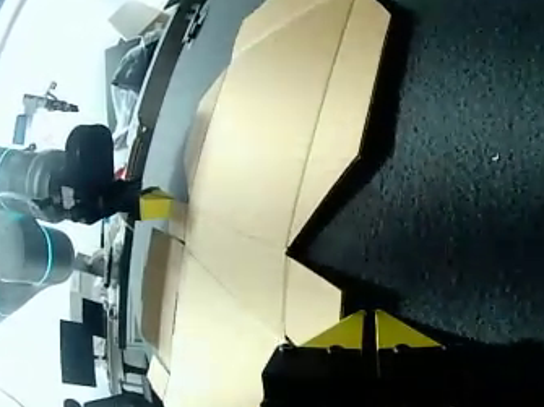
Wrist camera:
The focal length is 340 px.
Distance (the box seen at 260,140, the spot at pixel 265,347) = 117 mm
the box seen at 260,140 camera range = 203 mm
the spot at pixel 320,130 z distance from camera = 146 mm
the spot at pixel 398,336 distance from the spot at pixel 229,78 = 272 mm
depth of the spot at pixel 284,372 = 72 mm
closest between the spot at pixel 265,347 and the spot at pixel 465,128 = the spot at pixel 465,128
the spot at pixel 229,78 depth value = 297 mm
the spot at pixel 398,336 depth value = 80 mm
